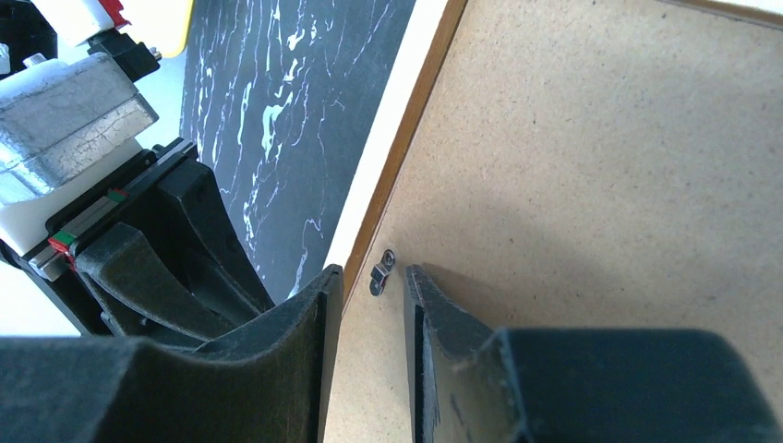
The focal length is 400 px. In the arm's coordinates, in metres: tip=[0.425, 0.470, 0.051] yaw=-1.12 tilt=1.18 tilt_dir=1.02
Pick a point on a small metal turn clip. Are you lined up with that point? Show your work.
Small metal turn clip: at (381, 271)
Where the gripper would land if it went straight down: (403, 270)
Offset right in the picture ~ -0.012 m
Offset up in the picture ~ -0.002 m
Picture right, in the arm's axes = (cos(yaw), sin(yaw)) = (cos(-1.12), sin(-1.12)) = (0.436, -0.900)
Picture up, in the arm's axes = (-sin(yaw), cos(yaw)) = (0.900, 0.436)
Move = offset right * picture right + offset up * picture up = -0.012 * (0.436, -0.900) + (-0.002) * (0.900, 0.436) = (-0.007, 0.010) m
Target = tip + move = (0.425, 0.470) + (-0.007, 0.010) = (0.418, 0.480) m
Distance to move = sqrt((-0.007)**2 + 0.010**2) = 0.012 m
Lined up (within 0.02 m)? 0.012 < 0.02, so yes
